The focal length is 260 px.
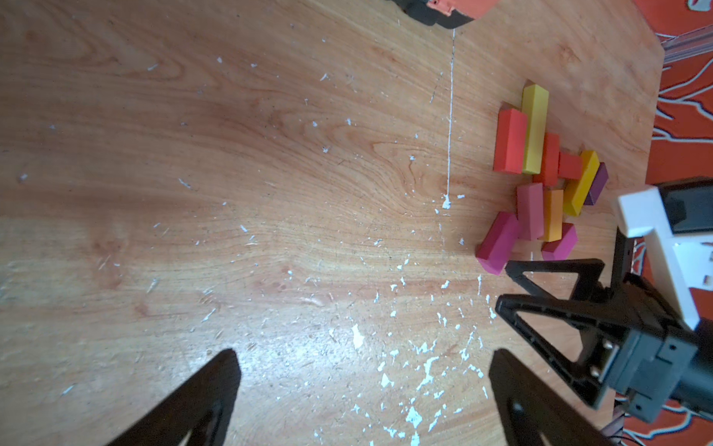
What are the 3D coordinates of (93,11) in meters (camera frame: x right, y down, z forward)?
(-0.126, -0.095, 0.124)

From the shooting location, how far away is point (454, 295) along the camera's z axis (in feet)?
0.862

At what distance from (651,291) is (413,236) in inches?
7.22

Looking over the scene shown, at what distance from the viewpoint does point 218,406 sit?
0.088 metres

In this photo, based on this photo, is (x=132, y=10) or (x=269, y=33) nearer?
(x=132, y=10)

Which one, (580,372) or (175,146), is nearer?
(175,146)

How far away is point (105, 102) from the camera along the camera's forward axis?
12.9 cm

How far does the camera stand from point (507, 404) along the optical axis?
0.083m

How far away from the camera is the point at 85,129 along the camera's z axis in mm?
127

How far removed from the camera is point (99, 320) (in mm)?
137

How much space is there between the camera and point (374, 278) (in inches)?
8.44

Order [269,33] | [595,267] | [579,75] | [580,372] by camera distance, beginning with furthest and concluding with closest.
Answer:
[579,75] → [595,267] → [580,372] → [269,33]

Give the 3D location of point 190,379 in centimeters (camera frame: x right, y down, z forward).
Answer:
(-4.9, 4.4, 7.9)

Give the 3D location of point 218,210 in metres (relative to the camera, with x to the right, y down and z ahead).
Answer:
(-0.083, -0.007, 0.157)

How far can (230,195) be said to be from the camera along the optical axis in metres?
0.159

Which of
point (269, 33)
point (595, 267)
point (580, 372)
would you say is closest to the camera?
point (269, 33)

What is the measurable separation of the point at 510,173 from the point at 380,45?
7.58 inches

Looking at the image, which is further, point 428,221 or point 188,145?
point 428,221

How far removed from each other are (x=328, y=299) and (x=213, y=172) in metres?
0.112

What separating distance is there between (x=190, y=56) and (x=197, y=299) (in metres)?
0.129

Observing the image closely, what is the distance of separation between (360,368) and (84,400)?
0.544 feet

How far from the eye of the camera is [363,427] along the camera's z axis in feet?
0.734

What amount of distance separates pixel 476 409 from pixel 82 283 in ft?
1.192
